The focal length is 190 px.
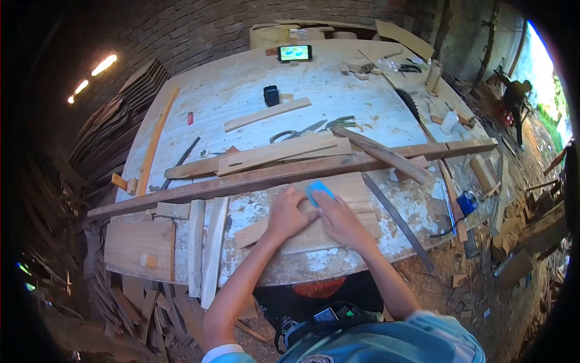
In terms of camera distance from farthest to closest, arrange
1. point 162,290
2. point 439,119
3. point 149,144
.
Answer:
point 162,290, point 149,144, point 439,119

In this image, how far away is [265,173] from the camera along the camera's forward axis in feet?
1.420

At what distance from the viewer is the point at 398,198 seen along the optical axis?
0.416 metres

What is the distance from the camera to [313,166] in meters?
0.424

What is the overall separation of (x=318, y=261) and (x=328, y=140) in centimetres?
28.2

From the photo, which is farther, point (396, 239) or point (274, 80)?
point (274, 80)

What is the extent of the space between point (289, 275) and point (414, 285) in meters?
1.145

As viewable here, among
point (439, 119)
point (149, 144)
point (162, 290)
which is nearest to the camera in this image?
point (439, 119)

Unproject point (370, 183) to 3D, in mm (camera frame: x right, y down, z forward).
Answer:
(195, -11, 441)

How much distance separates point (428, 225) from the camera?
373 millimetres

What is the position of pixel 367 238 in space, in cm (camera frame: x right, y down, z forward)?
(14.0, 9.7, 32.5)

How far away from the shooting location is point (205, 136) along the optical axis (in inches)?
23.13

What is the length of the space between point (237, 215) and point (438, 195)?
543 mm

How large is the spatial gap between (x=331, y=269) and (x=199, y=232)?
1.101 ft

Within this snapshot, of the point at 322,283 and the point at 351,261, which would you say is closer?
the point at 351,261

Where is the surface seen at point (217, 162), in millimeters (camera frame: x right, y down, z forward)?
(-205, -68, 471)

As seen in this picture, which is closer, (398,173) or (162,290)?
(398,173)

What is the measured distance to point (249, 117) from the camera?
23.28 inches

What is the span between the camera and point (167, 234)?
431 mm

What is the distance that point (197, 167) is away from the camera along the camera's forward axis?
1.593 ft

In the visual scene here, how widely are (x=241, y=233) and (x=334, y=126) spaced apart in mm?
373

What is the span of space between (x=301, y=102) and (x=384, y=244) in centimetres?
51.7

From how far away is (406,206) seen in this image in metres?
0.402
